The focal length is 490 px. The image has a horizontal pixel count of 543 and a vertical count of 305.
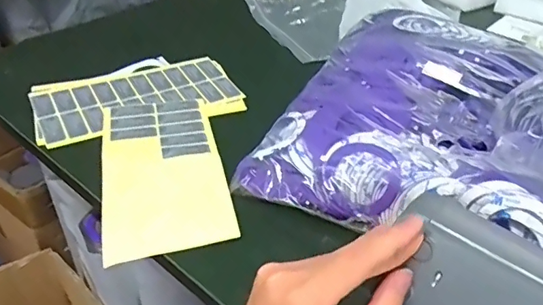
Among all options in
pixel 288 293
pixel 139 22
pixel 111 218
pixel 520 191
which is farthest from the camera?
pixel 139 22

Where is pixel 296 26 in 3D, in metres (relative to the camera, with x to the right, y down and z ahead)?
(0.037, -0.189, 0.740)

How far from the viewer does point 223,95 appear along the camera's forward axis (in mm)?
562

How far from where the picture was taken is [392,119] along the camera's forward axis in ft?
1.421

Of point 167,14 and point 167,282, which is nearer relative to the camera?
point 167,282

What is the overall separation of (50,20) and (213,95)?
81.3cm

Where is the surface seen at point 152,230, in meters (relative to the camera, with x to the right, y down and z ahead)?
(-0.132, 0.086, 0.545)

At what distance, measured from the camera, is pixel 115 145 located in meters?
0.483

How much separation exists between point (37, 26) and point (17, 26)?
83mm

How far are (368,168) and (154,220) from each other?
0.853ft

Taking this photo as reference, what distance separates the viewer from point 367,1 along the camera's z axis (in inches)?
30.68

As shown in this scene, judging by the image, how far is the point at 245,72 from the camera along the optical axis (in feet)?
3.265

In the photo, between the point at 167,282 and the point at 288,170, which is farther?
the point at 167,282

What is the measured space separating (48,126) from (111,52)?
0.894ft

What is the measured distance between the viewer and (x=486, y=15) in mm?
759

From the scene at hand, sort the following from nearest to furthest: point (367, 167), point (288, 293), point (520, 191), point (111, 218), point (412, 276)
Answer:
1. point (288, 293)
2. point (412, 276)
3. point (520, 191)
4. point (367, 167)
5. point (111, 218)

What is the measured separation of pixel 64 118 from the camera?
1.664 ft

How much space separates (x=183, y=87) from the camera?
0.572m

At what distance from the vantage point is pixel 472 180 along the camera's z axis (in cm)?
36.2

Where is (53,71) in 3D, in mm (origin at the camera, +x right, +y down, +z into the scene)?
(-287, -107, 649)

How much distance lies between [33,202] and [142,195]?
35.6 centimetres

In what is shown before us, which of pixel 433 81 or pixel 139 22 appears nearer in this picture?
pixel 433 81

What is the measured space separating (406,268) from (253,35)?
29.39 inches
